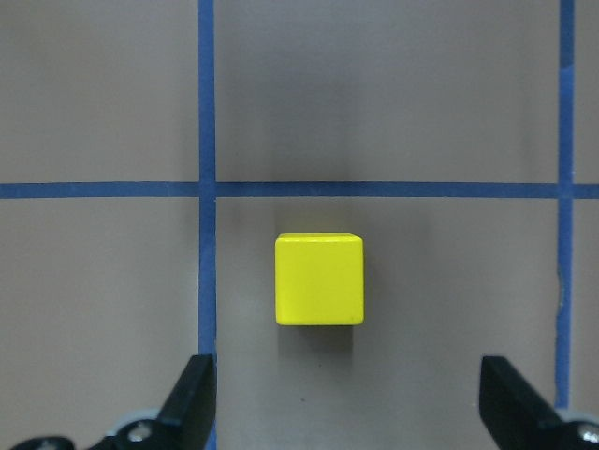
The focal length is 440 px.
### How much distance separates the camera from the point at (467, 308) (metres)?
0.294 m

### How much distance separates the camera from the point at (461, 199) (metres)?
0.290 m

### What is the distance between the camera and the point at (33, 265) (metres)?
0.289 m

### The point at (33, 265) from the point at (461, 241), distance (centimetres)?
28.5 cm

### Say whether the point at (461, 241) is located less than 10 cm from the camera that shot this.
No

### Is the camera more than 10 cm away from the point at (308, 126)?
Yes

